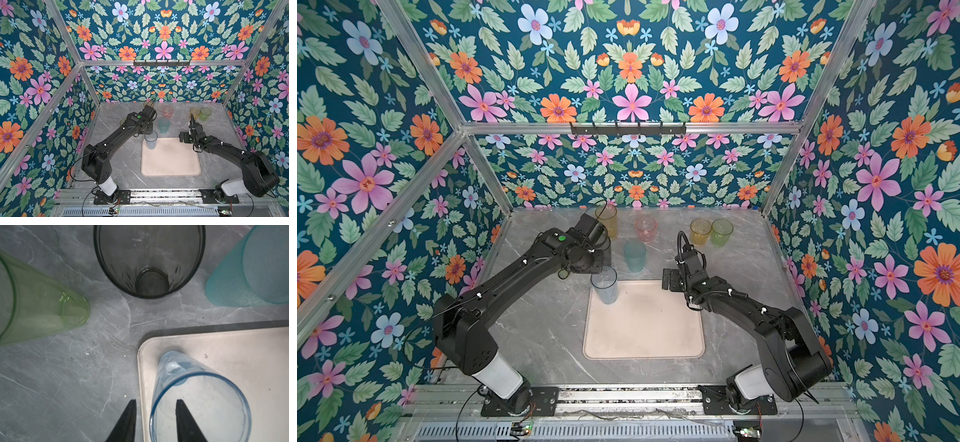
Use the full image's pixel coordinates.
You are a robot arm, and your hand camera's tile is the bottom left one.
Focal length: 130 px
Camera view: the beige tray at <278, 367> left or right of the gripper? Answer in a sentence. To line up with the beige tray at <278, 367>, the gripper must shift right.
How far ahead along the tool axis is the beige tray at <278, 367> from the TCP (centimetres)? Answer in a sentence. The approach-axis offset between the TCP and the beige tray at <278, 367> is 13.0 centimeters.
